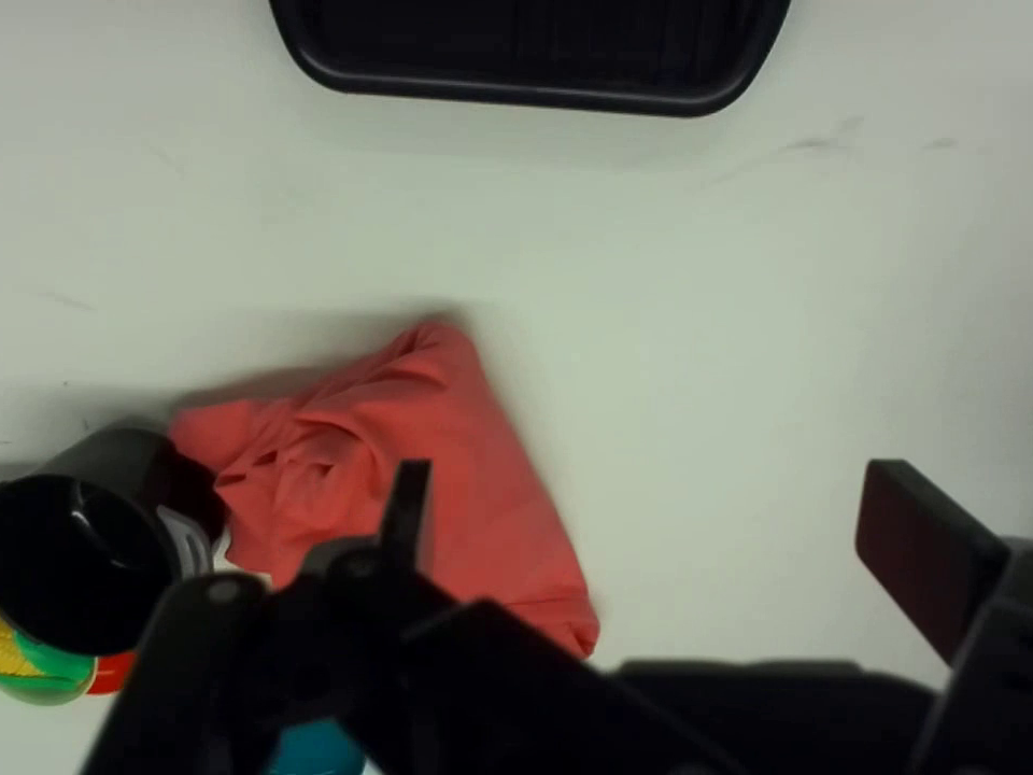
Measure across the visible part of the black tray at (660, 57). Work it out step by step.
Actual size ~ 23.2 cm
Edges: (295, 58), (764, 58)
Size in the image = 764 - 295 = 469 px
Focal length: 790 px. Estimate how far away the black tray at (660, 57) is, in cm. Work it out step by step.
Depth = focal length * actual size / size in the image = 790 * 23.2 / 469 = 39.1 cm
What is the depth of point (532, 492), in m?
0.477
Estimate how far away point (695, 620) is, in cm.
52.2
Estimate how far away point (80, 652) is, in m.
0.446
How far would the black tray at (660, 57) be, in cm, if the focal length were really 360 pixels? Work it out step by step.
Depth = focal length * actual size / size in the image = 360 * 23.2 / 469 = 17.8 cm
